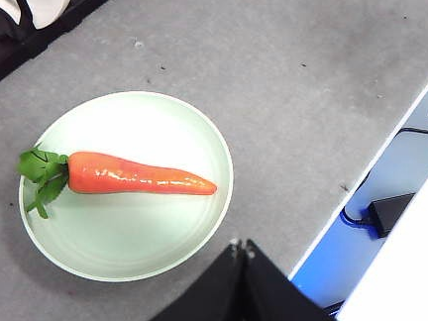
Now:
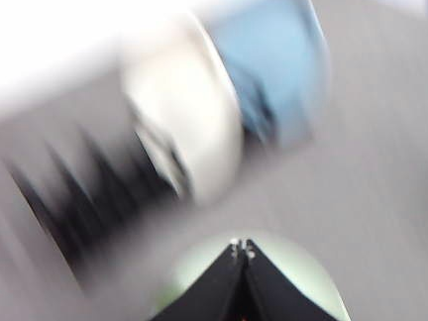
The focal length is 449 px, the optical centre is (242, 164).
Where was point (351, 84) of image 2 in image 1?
out of view
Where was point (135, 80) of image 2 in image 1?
out of view
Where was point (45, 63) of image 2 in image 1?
out of view
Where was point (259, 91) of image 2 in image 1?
out of view
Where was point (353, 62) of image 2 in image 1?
out of view
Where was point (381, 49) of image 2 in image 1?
out of view
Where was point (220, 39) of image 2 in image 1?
out of view
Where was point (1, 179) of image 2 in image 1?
out of view
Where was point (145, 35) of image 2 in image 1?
out of view
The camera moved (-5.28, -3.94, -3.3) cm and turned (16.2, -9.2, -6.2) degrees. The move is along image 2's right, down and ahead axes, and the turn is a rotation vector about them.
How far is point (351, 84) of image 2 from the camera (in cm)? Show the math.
In image 1: out of view, so can't triangulate
Estimated depth ≈ 75.2 cm
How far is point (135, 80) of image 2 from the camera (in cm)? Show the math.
In image 1: out of view, so can't triangulate
Estimated depth ≈ 63.2 cm
